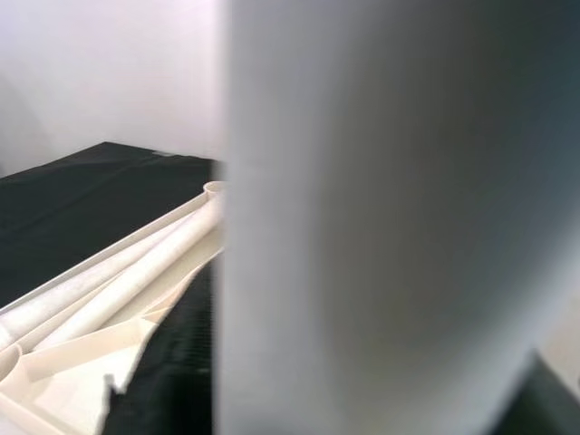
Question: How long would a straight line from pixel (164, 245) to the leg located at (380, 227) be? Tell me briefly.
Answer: Straight-line distance, pixel (164, 245) to the leg located at (380, 227): 390 mm.

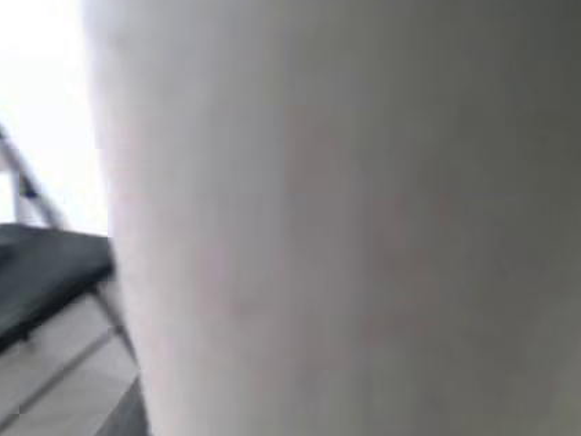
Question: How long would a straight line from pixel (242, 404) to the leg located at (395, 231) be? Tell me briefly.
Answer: Straight-line distance, pixel (242, 404) to the leg located at (395, 231): 20 mm.

